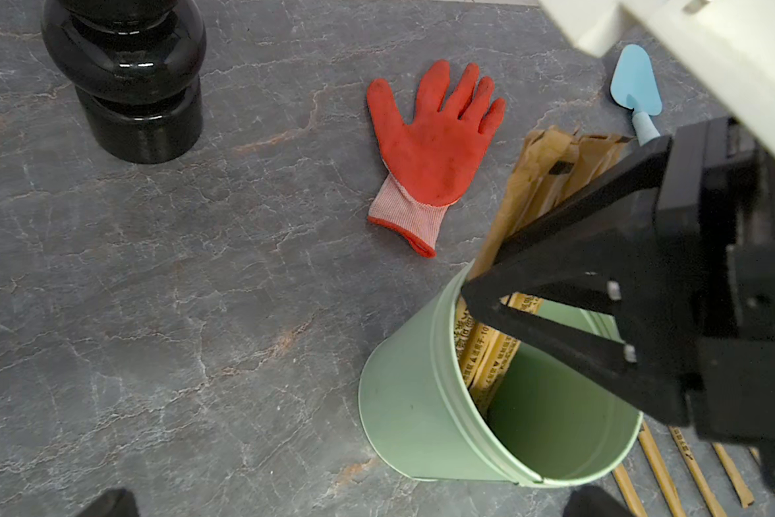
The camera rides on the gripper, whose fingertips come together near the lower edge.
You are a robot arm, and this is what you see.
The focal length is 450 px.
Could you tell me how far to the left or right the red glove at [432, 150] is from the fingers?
right: 8.7 centimetres
